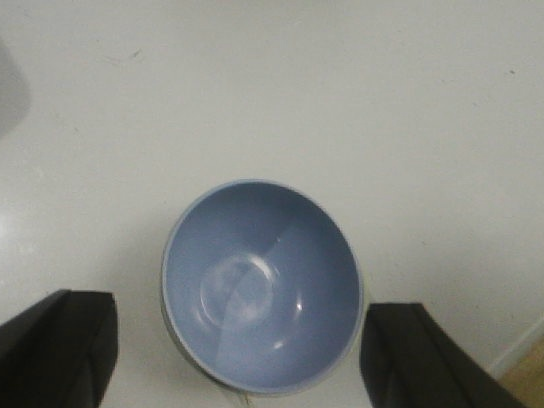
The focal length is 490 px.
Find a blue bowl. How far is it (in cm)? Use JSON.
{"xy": [262, 290], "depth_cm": 37.2}
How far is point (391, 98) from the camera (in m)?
0.454
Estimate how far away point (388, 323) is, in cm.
10.1
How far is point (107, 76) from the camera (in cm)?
42.5
